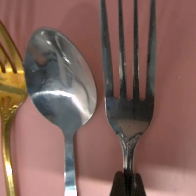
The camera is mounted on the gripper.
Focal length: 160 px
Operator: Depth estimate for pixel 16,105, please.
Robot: Its depth is about 4.3 inches.
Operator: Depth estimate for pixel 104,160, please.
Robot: Its depth is about 4.1 inches.
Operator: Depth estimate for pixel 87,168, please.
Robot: Its depth is about 4.3 inches.
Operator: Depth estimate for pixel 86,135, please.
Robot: Its depth is about 4.1 inches.
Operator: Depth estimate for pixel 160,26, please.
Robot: Its depth is about 3.1 inches.
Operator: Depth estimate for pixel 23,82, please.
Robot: Its depth is about 4.0 inches.
